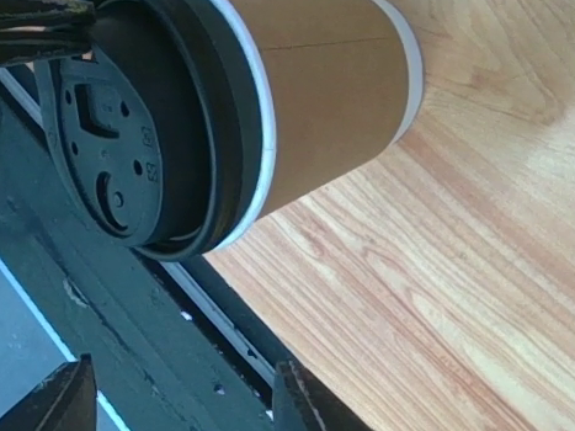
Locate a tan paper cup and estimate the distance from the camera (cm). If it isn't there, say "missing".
x=323, y=69, 24 cm

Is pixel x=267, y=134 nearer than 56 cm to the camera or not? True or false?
True.

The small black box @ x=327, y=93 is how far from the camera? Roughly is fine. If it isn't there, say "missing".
missing

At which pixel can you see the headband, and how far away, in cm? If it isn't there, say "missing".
missing

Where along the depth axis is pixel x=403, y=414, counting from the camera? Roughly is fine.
34 cm.

